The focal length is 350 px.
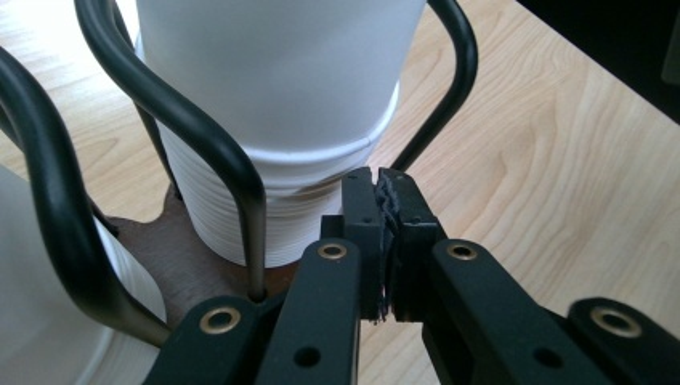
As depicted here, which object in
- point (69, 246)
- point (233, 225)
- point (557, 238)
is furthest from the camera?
point (557, 238)

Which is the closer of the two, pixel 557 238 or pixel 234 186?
pixel 234 186

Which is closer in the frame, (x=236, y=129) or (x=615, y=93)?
(x=236, y=129)

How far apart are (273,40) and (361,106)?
0.030m

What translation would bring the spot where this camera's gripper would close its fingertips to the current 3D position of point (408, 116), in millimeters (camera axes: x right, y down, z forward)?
(40, -58, 144)

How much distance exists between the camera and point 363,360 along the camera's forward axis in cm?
17.1

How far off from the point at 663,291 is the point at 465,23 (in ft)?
0.840

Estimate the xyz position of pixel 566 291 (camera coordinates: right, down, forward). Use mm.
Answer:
(143, 62, 218)

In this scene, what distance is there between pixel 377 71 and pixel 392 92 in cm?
1.7

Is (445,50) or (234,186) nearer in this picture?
(234,186)

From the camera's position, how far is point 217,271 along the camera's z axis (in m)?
0.164

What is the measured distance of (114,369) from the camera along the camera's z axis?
103 mm

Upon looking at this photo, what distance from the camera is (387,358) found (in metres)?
0.174

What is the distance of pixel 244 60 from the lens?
0.227 ft

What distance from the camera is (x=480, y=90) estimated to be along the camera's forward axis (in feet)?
0.947

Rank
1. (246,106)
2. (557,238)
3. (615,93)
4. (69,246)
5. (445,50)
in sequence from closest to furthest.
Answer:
(69,246)
(246,106)
(557,238)
(445,50)
(615,93)

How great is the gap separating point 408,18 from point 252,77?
0.036m

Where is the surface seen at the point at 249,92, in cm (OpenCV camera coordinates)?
(-2.0, -2.2, 7.6)

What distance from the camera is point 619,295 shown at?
0.225m

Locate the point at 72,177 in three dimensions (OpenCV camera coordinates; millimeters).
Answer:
(-42, -2, 54)

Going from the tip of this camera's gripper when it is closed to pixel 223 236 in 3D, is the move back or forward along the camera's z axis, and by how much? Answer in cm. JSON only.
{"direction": "forward", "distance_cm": 3.0}

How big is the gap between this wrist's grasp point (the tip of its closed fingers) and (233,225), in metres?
0.053

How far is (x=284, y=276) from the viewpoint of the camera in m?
0.170

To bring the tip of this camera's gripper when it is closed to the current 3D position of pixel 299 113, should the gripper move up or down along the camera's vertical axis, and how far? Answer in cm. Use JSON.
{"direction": "up", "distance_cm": 2.1}

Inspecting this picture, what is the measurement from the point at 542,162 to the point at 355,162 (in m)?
0.227

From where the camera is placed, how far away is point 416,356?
17.8cm

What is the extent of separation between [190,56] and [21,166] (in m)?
0.169
